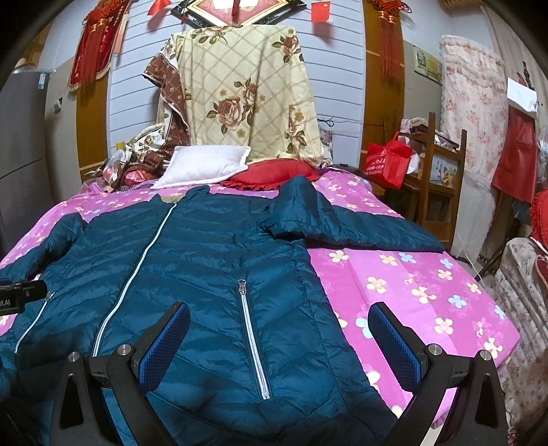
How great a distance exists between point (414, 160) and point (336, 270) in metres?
1.107

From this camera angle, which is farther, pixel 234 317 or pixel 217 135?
pixel 217 135

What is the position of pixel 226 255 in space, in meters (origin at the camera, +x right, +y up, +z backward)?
(-0.077, -0.018, -0.326)

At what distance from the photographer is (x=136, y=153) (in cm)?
89.3

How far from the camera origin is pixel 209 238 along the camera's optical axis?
1.244 ft

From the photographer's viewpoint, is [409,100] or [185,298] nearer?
[185,298]

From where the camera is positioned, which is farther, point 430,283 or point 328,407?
point 430,283

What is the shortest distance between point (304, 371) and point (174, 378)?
4.62 inches

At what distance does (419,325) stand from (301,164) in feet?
2.683

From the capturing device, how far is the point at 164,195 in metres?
0.685

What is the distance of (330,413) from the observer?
0.419 ft

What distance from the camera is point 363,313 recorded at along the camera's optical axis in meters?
0.257

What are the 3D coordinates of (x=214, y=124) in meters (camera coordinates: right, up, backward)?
(-0.331, 0.644, -0.975)

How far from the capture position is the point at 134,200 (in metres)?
0.651

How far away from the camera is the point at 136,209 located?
476 mm

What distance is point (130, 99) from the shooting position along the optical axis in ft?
2.934

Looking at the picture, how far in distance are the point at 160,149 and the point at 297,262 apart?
105.3 centimetres
